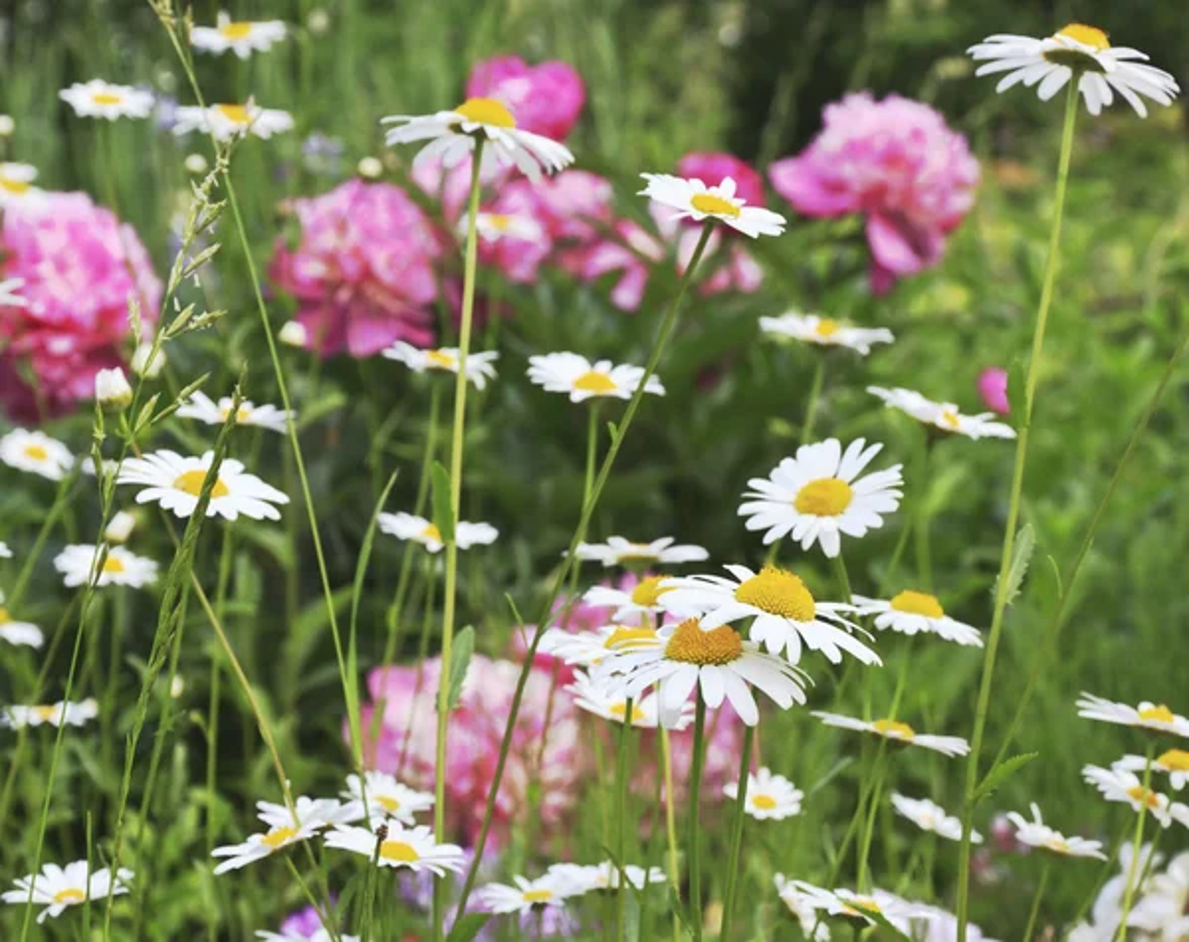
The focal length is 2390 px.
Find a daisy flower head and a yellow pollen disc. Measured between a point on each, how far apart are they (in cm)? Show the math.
Daisy flower head: pixel (769, 611), depth ~ 56.3 cm
Yellow pollen disc: pixel (704, 645), depth ~ 56.4 cm
Difference across the image ~ 1.7 cm
Depth difference = 56.4 - 56.3 = 0.1 cm
Total distance = sqrt(difference across the image**2 + depth difference**2) = sqrt(1.7**2 + 0.1**2) = 1.7 cm
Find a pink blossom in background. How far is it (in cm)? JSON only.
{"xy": [886, 179], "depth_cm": 124.5}
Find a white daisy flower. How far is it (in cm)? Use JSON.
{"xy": [1079, 66], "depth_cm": 62.3}
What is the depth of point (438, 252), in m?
1.196
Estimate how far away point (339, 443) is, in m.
1.169
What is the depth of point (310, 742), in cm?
118.4
